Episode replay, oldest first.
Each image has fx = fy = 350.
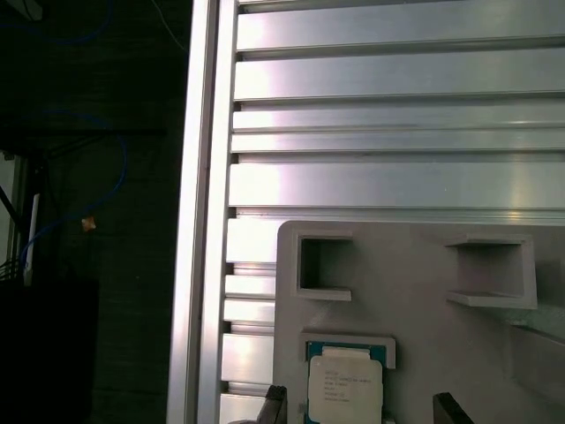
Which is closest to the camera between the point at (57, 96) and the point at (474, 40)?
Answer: point at (474, 40)
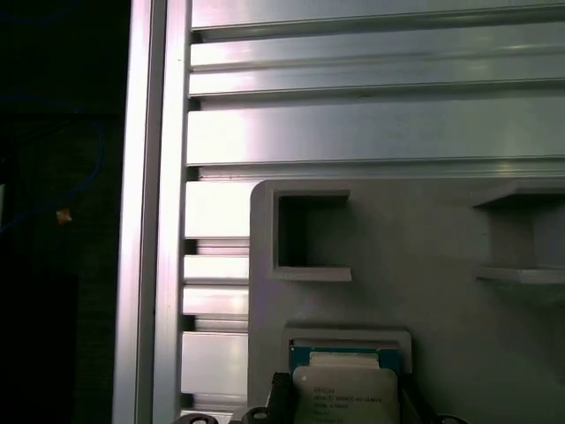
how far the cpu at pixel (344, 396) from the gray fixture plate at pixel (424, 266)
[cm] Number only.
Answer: 7.2
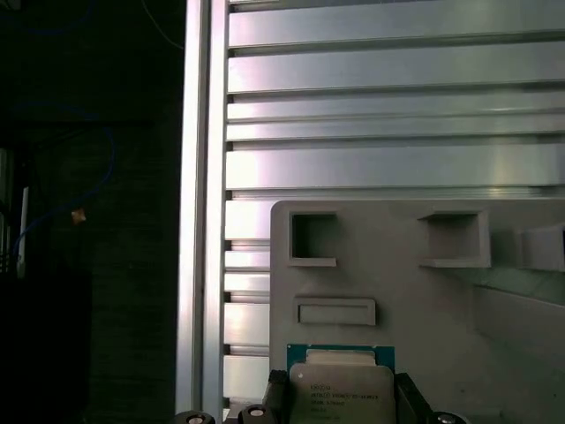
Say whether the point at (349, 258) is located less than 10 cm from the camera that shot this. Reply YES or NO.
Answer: NO.
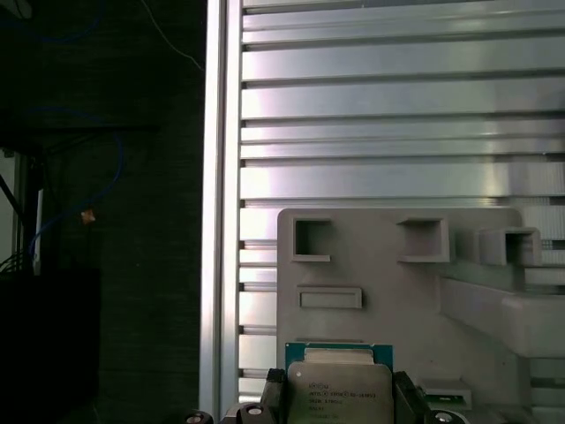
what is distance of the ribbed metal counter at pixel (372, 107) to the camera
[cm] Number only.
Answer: 33.2
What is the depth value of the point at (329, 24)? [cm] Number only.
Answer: 34.1
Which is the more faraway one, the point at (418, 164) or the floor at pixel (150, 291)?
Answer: floor at pixel (150, 291)
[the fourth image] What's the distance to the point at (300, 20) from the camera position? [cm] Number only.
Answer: 34.3
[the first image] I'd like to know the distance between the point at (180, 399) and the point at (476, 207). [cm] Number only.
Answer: 23.7
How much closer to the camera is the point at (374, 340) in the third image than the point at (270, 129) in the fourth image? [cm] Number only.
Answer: 8.0
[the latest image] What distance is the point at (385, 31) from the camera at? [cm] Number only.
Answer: 33.8
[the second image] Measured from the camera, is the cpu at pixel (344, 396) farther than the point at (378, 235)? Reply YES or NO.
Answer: NO.
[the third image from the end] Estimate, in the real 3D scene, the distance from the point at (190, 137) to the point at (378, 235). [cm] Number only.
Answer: 10.8
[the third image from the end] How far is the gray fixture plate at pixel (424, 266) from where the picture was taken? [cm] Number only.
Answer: 17.0
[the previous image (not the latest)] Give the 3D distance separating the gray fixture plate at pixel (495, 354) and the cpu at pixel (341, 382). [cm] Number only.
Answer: 18.1
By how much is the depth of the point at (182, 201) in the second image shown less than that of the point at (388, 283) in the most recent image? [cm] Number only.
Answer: 14.0
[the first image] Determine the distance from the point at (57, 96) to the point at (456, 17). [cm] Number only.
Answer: 123.2
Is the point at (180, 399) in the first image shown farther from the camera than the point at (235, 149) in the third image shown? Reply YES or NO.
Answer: NO.
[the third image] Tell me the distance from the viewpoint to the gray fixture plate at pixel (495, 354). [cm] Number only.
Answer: 25.6
